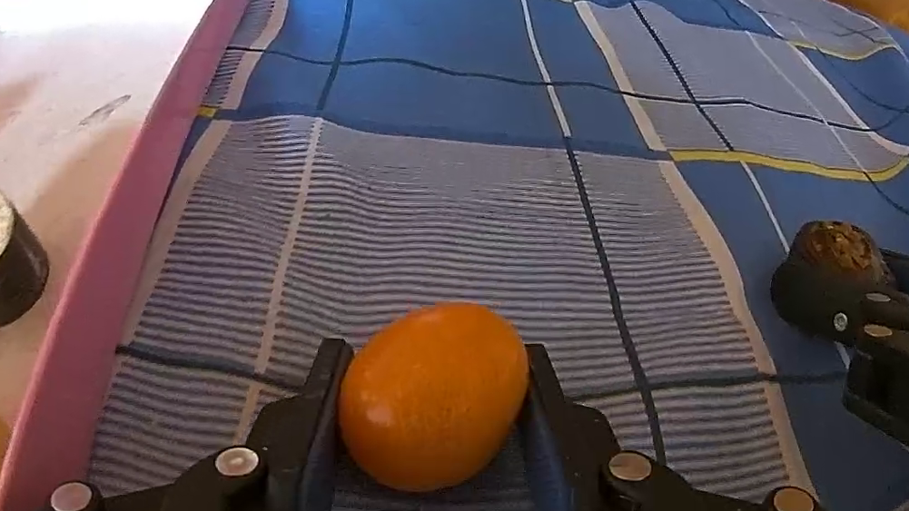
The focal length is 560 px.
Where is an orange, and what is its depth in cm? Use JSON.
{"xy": [432, 396], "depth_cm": 9.3}
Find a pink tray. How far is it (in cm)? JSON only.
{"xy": [59, 88], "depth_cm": 20.3}
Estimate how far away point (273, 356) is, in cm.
12.6
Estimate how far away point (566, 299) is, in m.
0.149
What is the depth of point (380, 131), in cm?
20.1
